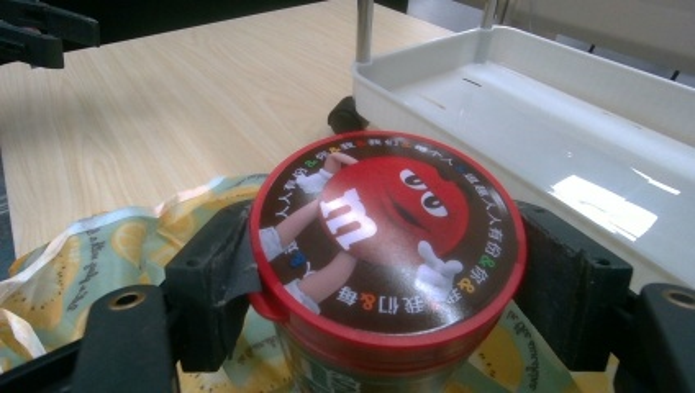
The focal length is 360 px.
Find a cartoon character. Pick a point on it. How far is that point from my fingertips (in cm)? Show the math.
Where the fingertips would meet: at (374, 217), depth ≈ 11.2 cm
Cartoon character: at (389, 208), depth ≈ 8.2 cm
Ahead = object depth - fingertip depth = 8.2 - 11.2 = -3.0 cm
Right of the fingertips ≈ 0.1 cm
Down from the fingertips ≈ -0.4 cm
Distance = √(ahead² + right² + down²) = √((-3.0)² + 0.1² + (-0.4)²) = 3.0 cm
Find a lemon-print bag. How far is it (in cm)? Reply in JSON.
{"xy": [112, 251], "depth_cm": 17.0}
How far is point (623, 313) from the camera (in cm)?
6.6
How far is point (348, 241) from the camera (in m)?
0.08
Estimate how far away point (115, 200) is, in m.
0.28
